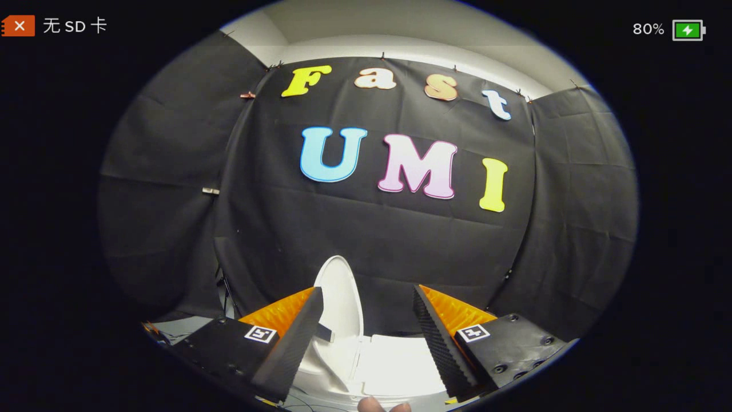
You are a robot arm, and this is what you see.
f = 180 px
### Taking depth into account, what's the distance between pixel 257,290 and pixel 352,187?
Approx. 1032 millimetres

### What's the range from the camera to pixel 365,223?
Approx. 891 millimetres

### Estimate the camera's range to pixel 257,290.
Approx. 959 millimetres

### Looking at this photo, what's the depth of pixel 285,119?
Approx. 871 millimetres

